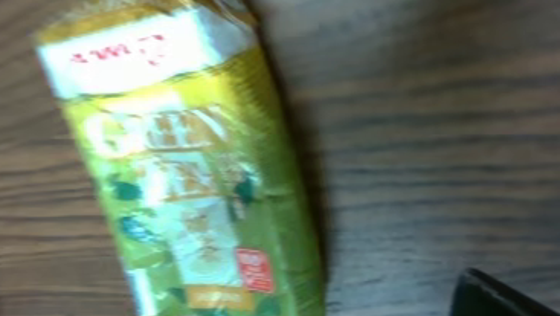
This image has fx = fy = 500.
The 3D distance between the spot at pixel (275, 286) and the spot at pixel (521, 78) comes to 9.2 centimeters.
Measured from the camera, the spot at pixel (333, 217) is 17.6 centimeters away.
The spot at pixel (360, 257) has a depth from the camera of 18.0 centimeters.
